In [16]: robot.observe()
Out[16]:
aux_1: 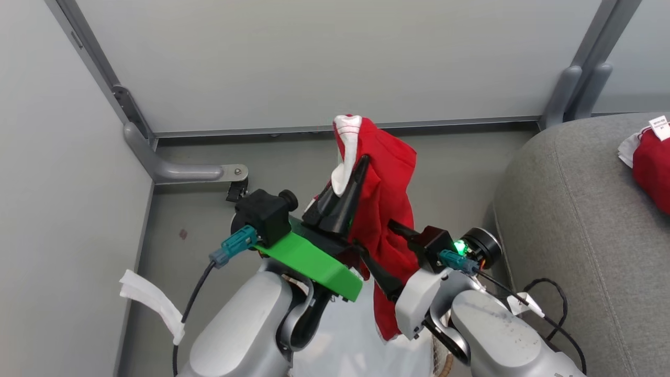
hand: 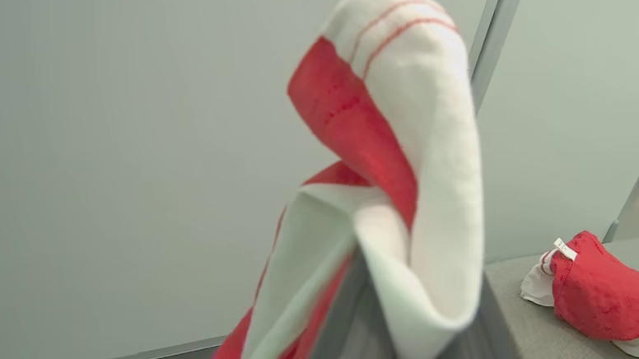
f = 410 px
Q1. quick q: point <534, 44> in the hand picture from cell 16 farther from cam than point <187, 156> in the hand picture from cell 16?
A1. yep

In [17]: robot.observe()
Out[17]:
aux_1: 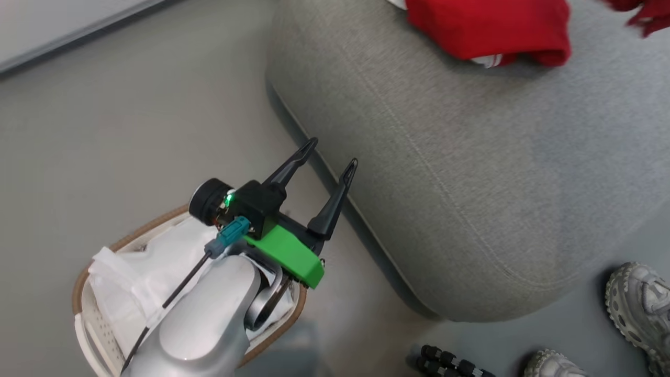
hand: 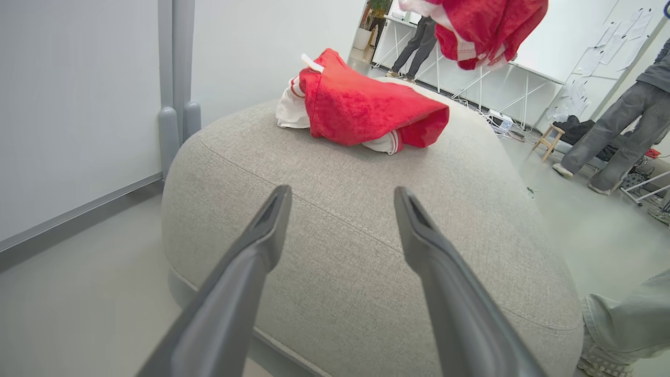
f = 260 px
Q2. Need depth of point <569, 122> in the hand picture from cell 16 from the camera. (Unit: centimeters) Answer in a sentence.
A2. The range from the camera to point <569, 122> in the hand picture from cell 16 is 90.7 centimeters.

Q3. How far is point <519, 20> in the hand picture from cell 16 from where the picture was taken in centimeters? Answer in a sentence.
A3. Relative to the camera, point <519, 20> in the hand picture from cell 16 sits at a depth of 69.3 centimeters.

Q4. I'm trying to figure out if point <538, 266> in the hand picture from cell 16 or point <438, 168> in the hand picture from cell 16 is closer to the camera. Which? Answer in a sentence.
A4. Comparing how far point <538, 266> in the hand picture from cell 16 and point <438, 168> in the hand picture from cell 16 are from the camera, the nearer is point <438, 168> in the hand picture from cell 16.

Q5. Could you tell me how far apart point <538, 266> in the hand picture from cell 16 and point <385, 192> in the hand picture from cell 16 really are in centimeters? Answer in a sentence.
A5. A straight line from point <538, 266> in the hand picture from cell 16 to point <385, 192> in the hand picture from cell 16 would be 50.2 centimeters long.

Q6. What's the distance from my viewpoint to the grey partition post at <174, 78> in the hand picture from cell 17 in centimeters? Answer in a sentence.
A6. Seen from the camera, the grey partition post at <174, 78> in the hand picture from cell 17 lies at a depth of 52.7 centimeters.

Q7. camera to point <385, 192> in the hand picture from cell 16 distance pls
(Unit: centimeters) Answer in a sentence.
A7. Point <385, 192> in the hand picture from cell 16 has a depth from the camera of 8.1 centimeters.

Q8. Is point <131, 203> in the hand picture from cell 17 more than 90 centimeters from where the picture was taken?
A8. nope

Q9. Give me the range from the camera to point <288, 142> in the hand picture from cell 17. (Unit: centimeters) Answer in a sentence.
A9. Point <288, 142> in the hand picture from cell 17 lies at roughly 32.4 centimeters from the camera.

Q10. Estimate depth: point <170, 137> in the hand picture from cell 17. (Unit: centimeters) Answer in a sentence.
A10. The photo places point <170, 137> in the hand picture from cell 17 at a depth of 55.8 centimeters.

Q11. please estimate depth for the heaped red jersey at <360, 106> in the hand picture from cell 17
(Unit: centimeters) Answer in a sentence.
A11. From the lens, the heaped red jersey at <360, 106> in the hand picture from cell 17 is about 30.2 centimeters away.

